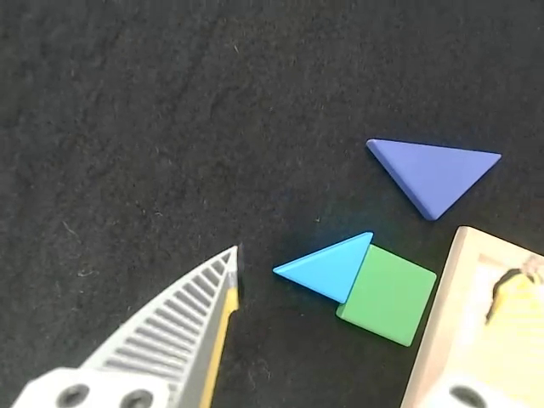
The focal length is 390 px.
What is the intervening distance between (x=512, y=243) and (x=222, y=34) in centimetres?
16.9

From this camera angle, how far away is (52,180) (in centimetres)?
15.8

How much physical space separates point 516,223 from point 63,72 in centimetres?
21.7

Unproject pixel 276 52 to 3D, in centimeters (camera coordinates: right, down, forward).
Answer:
(0.6, -6.6, 17.4)

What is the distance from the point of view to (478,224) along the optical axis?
18.6 cm

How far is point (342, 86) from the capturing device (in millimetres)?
178

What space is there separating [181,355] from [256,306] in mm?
85

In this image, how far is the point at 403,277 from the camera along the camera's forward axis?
169 mm

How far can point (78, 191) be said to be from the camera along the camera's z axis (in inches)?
6.28

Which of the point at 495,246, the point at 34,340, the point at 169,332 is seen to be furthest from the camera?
the point at 495,246

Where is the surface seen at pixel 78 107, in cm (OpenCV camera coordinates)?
(-7.6, -3.8, 16.1)

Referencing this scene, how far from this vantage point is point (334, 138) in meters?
0.177

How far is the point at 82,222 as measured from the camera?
15.9cm

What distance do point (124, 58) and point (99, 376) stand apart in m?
0.133

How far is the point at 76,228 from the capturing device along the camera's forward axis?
0.159 m

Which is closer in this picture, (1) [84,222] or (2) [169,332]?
(2) [169,332]

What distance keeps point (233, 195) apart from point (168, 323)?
81mm

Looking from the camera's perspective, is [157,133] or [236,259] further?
[157,133]

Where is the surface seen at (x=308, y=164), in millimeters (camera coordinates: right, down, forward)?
(21, -16, 175)

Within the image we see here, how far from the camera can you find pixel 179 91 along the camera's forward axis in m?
0.167

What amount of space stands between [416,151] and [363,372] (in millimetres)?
102

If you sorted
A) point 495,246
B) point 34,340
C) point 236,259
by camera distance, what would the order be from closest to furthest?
point 236,259 < point 34,340 < point 495,246
